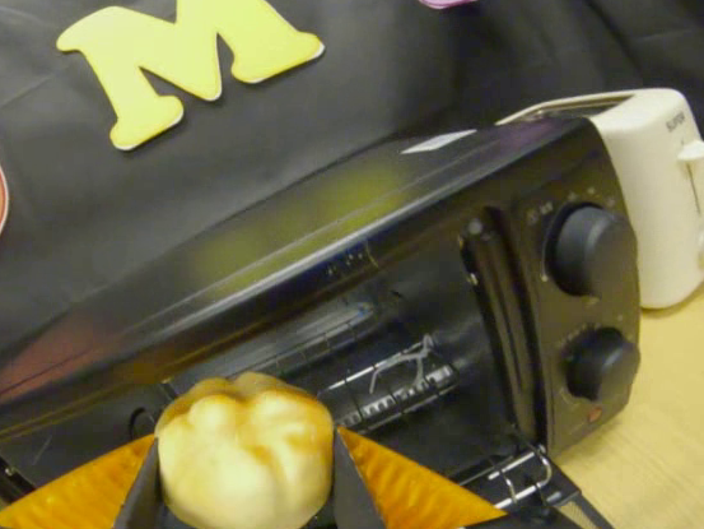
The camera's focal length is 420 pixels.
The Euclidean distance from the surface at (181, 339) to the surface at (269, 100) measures 0.497 m.
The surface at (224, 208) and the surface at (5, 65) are 0.479 m apart.
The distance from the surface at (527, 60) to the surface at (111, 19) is 0.710 m.
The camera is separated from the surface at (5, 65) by 0.417 m.
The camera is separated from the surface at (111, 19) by 0.464 m.
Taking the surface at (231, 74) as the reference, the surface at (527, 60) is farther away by 0.121 m.
